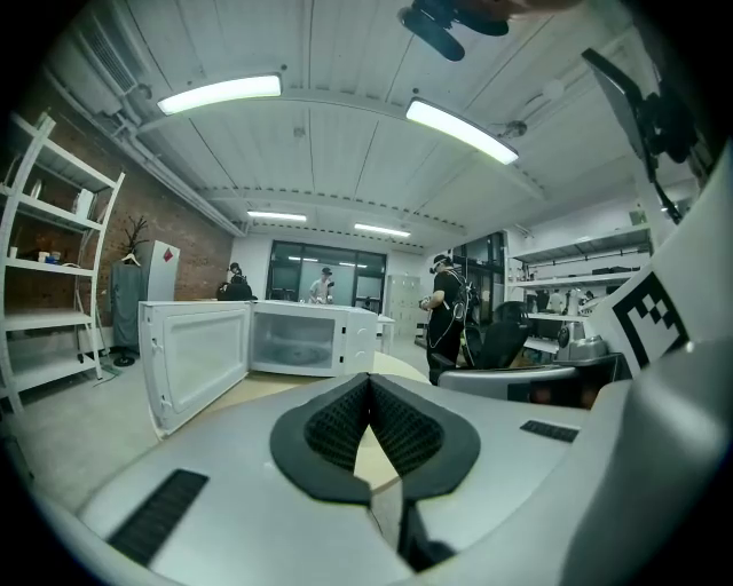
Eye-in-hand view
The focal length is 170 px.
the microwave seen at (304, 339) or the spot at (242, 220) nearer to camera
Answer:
The microwave seen at (304, 339)
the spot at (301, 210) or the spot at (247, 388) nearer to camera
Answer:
The spot at (247, 388)
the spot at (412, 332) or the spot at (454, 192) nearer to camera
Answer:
The spot at (454, 192)
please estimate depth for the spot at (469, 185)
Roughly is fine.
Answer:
7 ft
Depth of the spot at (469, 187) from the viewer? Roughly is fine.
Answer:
7 ft
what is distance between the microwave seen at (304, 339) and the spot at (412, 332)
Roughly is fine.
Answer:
15 ft
